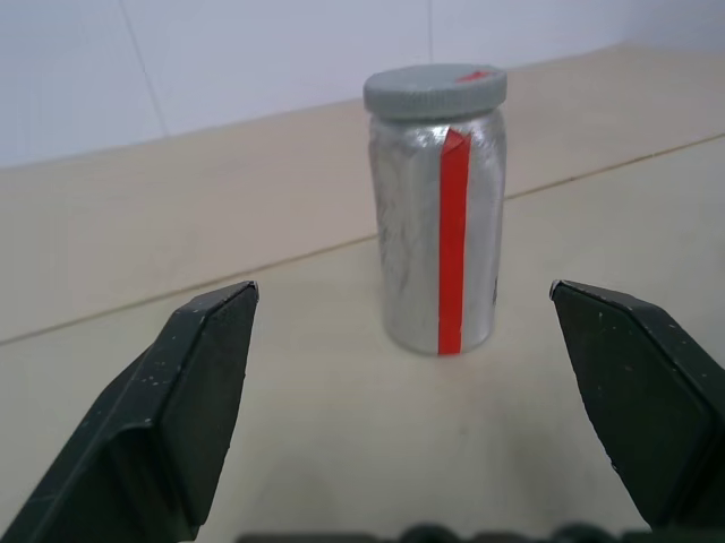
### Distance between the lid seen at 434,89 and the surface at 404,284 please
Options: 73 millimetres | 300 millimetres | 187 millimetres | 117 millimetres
73 millimetres

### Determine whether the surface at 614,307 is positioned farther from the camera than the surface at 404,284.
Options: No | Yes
No

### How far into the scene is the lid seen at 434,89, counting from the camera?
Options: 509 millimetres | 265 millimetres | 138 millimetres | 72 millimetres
138 millimetres

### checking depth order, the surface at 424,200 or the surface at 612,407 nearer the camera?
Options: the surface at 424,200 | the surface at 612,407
the surface at 612,407

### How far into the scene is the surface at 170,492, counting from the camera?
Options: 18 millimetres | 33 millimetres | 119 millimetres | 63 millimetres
63 millimetres

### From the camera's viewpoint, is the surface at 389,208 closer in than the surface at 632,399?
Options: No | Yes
No

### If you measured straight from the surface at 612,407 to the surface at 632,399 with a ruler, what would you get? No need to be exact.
7 millimetres

